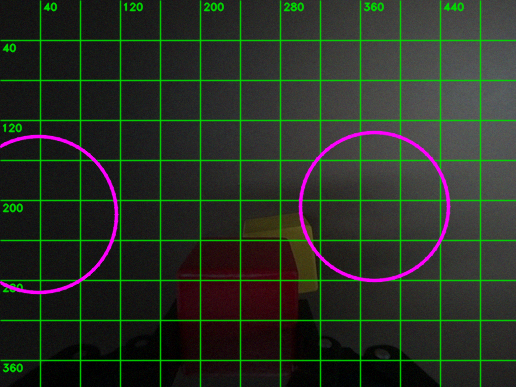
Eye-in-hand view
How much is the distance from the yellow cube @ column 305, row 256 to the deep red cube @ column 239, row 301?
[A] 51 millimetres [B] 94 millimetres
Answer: B
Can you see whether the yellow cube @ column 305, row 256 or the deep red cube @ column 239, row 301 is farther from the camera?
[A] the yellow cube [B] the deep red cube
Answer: A
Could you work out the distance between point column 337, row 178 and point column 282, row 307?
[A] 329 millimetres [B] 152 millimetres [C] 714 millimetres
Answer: B
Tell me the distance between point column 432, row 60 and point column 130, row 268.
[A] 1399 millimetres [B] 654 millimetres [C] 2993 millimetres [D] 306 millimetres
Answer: D
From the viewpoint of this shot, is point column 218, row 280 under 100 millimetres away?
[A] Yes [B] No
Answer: B
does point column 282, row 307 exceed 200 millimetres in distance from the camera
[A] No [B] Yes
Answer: A
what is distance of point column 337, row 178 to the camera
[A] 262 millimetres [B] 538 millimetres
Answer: A
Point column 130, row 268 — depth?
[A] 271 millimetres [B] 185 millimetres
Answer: A
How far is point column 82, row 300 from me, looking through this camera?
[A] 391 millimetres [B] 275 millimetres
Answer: B
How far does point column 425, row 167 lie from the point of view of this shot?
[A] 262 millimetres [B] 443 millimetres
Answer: A
